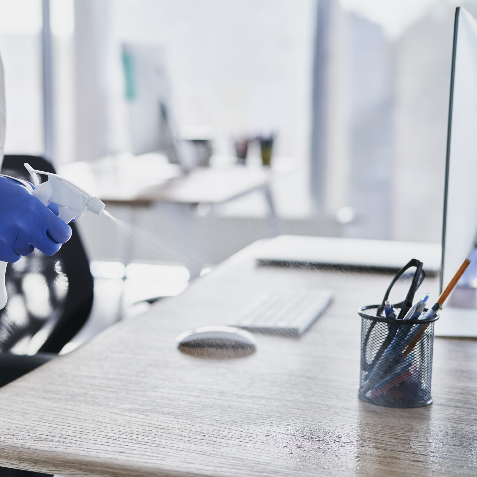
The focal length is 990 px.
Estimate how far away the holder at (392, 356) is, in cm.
115.0
